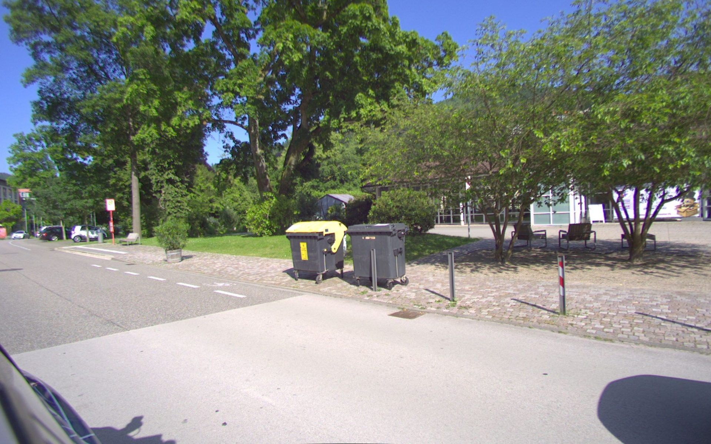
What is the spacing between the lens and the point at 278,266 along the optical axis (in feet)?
39.8

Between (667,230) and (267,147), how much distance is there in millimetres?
19944

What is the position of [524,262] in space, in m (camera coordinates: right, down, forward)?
(4.57, 1.05, 9.67)

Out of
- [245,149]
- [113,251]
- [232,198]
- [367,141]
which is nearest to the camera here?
[367,141]

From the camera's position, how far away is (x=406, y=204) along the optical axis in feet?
50.0

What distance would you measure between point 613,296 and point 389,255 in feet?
12.8

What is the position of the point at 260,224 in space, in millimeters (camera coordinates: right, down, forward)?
(-5494, 188, 22777)

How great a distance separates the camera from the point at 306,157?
27.4 meters

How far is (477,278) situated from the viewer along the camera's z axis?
8.18 m

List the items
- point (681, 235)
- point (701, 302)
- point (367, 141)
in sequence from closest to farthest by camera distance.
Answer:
1. point (701, 302)
2. point (367, 141)
3. point (681, 235)

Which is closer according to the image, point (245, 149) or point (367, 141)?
point (367, 141)

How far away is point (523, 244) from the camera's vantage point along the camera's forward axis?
13.2 metres

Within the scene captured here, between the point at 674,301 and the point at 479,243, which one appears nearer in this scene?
the point at 674,301

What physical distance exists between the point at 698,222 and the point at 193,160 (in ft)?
114

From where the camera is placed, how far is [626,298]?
5.96 meters

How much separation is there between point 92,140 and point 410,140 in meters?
28.3

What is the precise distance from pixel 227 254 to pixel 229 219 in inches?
1229

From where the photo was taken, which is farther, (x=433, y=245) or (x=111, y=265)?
(x=111, y=265)

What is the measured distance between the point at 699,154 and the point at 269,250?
44.6ft

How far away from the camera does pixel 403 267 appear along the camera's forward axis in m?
7.86

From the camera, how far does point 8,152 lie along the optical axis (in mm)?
58572

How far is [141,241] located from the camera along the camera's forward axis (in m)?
28.7

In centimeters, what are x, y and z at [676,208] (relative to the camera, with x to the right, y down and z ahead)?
(1602, -59, 1814)
